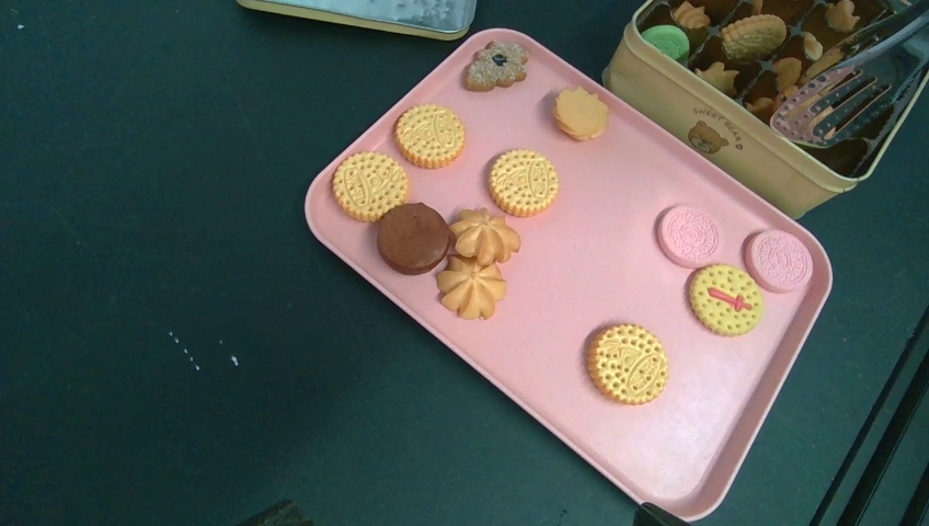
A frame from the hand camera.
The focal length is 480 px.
The cookie tin seen at (798, 175) would fall on which page of a book spread, right or left, if the image is printed as-is? Answer in JSON.
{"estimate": "right"}
Suppose the image were accidentally flipped left-to-right. On which side of centre would the cookie tin seen at (798, 175) then be, right or left? Answer in JSON.
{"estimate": "left"}
